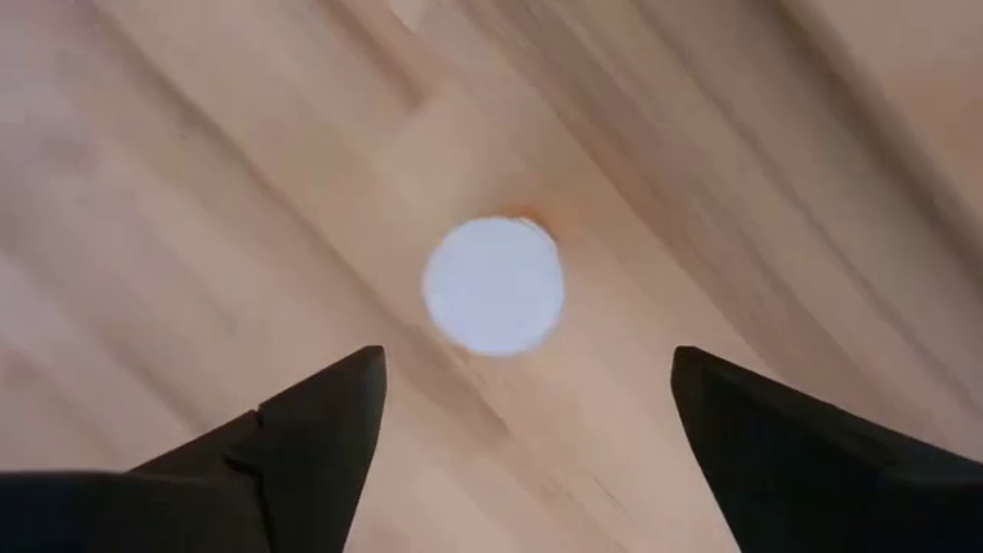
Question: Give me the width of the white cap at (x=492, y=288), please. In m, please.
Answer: 0.044m.

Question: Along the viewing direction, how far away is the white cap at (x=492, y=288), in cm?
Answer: 15.5cm.

